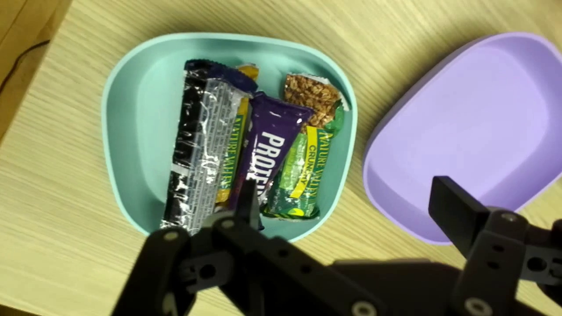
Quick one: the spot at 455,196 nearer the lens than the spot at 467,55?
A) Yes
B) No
A) Yes

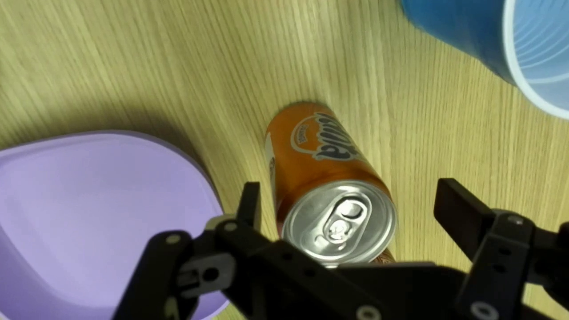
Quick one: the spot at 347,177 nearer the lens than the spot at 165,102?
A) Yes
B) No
A) Yes

